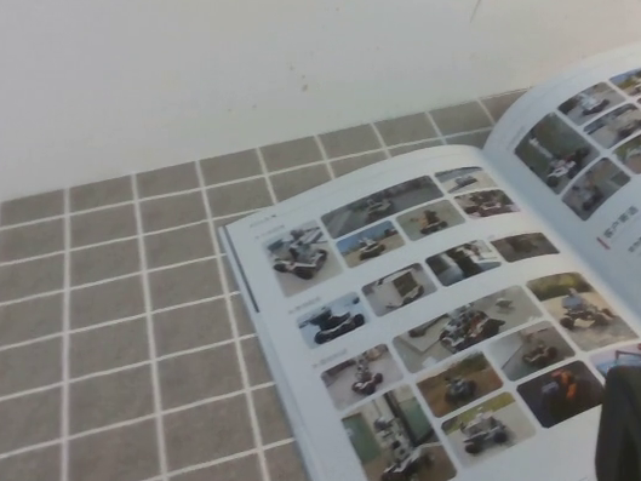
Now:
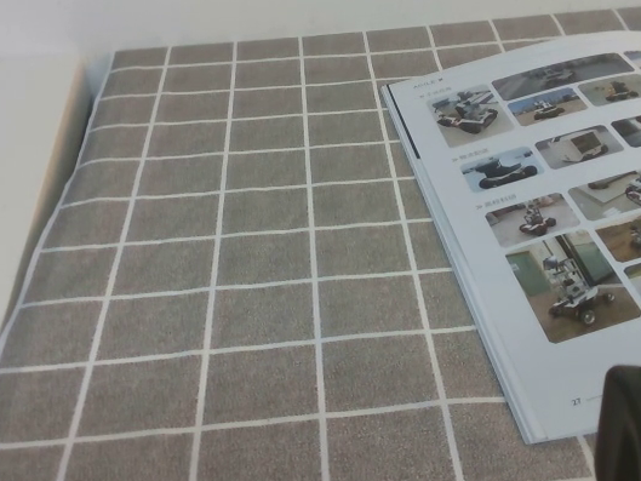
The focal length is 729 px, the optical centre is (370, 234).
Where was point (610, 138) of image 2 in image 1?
[425, 278]
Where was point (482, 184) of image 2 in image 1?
[317, 339]
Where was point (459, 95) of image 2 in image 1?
[292, 233]
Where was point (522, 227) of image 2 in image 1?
[354, 385]
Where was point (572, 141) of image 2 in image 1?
[393, 283]
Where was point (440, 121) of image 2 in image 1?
[276, 266]
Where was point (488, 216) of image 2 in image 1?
[324, 375]
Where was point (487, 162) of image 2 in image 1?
[320, 313]
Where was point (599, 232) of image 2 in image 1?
[419, 385]
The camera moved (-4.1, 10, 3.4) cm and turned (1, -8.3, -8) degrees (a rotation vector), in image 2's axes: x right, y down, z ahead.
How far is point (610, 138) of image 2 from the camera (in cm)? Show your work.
Match in image 1: (425, 278)
Lens distortion: small
With the camera's turn undone = (425, 278) rotated by (-1, 8.3, 8) degrees = (525, 307)
Disparity in y = 307 − 138 = 169 px
Pixels from centre = 307 − 234 = 73 px
Depth = (focal length × move down − pixels from centre × move ahead) / disparity = (729 × 10 − 73 × 3.4) / 169 = (7290 − 248.2) / 169 = 7041.8 / 169 = 41.7 cm
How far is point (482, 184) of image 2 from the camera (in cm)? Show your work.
Match in image 1: (317, 339)
Lens distortion: small
With the camera's turn undone = (317, 339) rotated by (-1, 8.3, 8) degrees = (407, 351)
Disparity in y = 351 − 184 = 167 px
Pixels from centre = 351 − 234 = 117 px
Depth = (focal length × move down − pixels from centre × move ahead) / disparity = (729 × 10 − 117 × 3.4) / 167 = (7290 − 397.8) / 167 = 6892.2 / 167 = 41.3 cm
